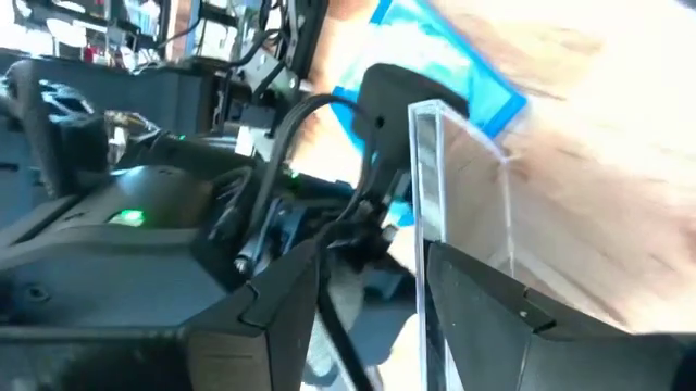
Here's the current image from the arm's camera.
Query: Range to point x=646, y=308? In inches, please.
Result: About 6.0 in from the camera.
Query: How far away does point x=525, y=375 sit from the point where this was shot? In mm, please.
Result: 62 mm.
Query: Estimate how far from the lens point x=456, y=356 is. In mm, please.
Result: Estimated at 89 mm.
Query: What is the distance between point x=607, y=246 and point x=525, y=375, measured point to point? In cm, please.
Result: Estimated: 13.6 cm.
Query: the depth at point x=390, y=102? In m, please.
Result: Estimated at 0.147 m.
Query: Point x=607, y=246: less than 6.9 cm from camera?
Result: No.
